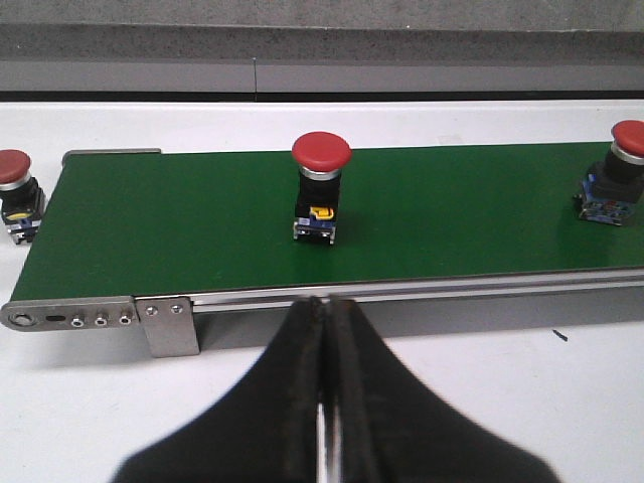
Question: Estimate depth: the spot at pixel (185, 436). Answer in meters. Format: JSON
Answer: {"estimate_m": 0.063}

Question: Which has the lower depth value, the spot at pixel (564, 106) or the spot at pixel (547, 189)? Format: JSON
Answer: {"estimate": "spot at pixel (547, 189)"}

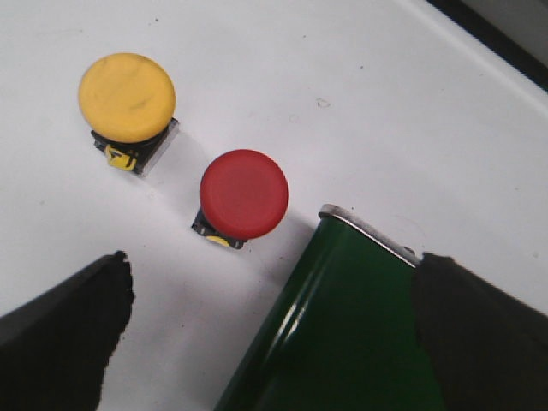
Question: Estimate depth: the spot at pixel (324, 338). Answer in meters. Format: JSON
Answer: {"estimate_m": 0.180}

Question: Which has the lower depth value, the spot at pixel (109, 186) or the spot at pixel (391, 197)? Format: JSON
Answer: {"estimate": "spot at pixel (109, 186)"}

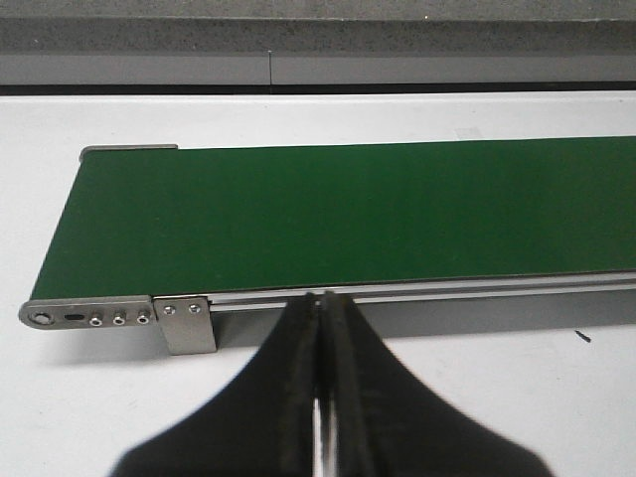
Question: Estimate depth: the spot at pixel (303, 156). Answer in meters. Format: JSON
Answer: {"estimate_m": 0.414}

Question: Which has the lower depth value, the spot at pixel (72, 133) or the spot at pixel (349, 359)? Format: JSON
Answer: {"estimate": "spot at pixel (349, 359)"}

